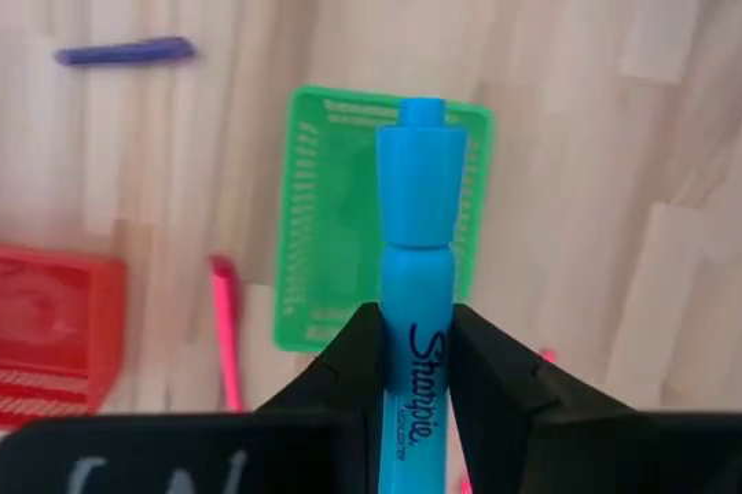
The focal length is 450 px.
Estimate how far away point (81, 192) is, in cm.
30.3
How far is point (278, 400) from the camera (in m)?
0.063
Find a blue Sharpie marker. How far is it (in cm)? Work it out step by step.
Position in the image: (414, 261)
Endpoints: (381, 296), (452, 296)
Span in pixels = 452 - 381 = 71 px
True span ~ 1.5 cm
Distance from the camera = focal length * true span / span in pixels = 450 * 1.5 / 71 = 9.5 cm
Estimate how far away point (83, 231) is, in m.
0.307
